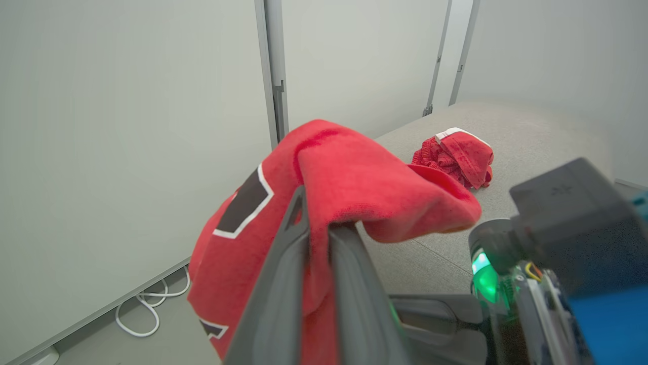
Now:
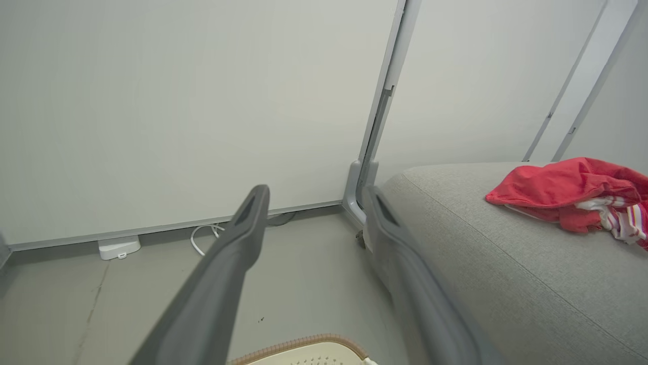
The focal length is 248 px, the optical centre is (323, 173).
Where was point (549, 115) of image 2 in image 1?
[438, 59]
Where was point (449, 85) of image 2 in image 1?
[339, 61]
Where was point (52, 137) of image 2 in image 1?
out of view
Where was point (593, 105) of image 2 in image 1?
[472, 41]
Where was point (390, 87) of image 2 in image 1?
[279, 83]
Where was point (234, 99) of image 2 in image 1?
[91, 161]
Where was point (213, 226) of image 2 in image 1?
[139, 295]
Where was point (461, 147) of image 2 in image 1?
[371, 115]
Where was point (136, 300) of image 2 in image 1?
out of view
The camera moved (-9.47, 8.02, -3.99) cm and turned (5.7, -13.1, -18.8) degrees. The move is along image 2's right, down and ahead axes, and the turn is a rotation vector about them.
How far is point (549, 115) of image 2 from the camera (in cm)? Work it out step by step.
Match in image 1: (438, 59)
Lens distortion: too large to triangulate
Depth ≈ 121.4 cm
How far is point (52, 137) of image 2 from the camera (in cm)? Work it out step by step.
Match in image 1: out of view, so can't triangulate
Depth ≈ 47.2 cm
